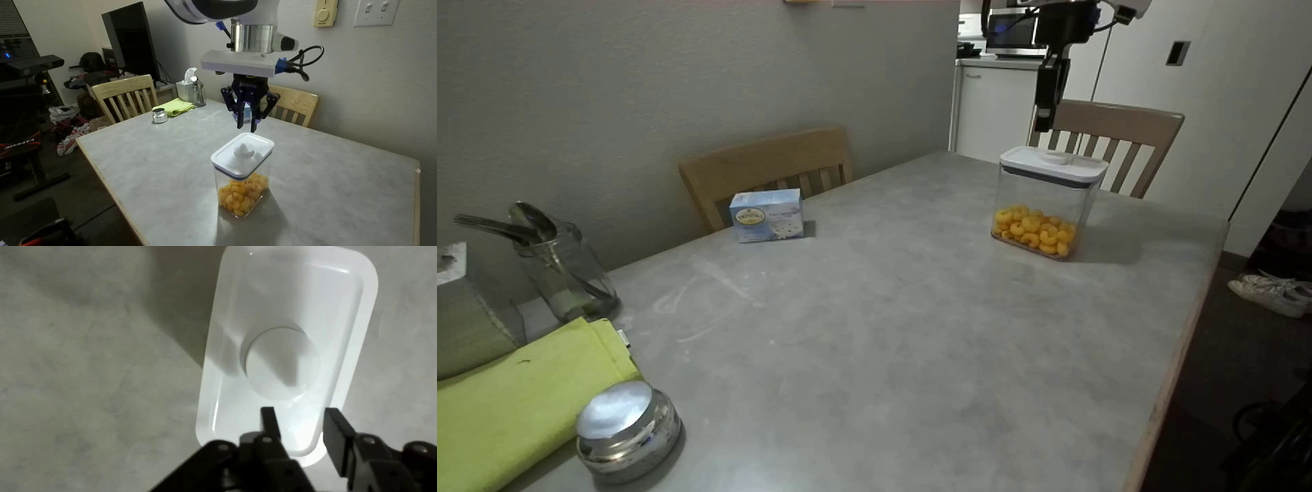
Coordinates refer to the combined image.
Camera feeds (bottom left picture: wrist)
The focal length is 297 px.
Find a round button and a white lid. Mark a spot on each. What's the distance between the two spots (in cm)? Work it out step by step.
Round button: at (282, 367), depth ≈ 20.5 cm
White lid: at (240, 412), depth ≈ 21.8 cm
Difference across the image ≈ 4.3 cm
Depth difference = 21.8 - 20.5 = 1.3 cm
Total distance = √(difference across the image² + depth difference²) = √(4.3² + 1.3²) = 4.5 cm
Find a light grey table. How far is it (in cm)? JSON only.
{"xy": [90, 388], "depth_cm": 37.3}
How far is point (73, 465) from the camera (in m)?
0.405
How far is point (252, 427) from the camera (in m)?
0.222
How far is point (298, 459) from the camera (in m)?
0.232
